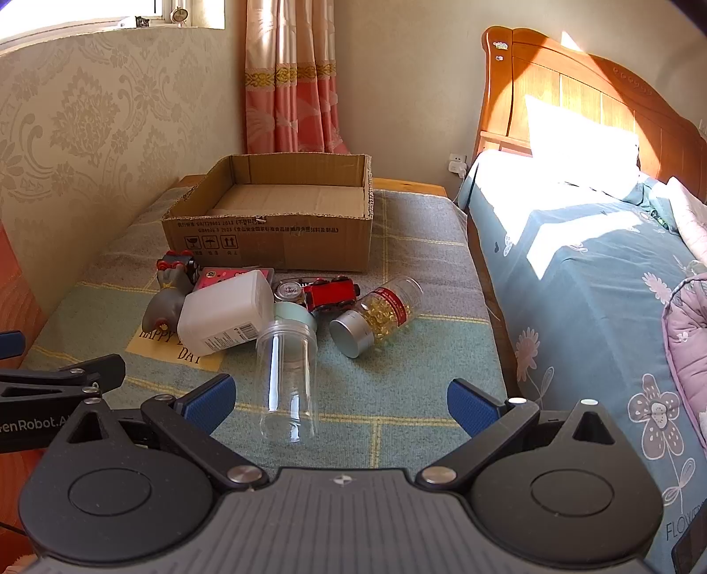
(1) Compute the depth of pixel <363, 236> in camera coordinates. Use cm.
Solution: 35.5
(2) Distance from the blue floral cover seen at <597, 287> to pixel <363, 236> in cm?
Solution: 57.4
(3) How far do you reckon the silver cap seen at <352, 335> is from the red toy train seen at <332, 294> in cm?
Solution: 4.9
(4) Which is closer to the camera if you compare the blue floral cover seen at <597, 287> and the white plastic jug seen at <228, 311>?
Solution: white plastic jug
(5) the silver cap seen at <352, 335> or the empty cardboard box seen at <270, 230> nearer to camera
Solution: silver cap
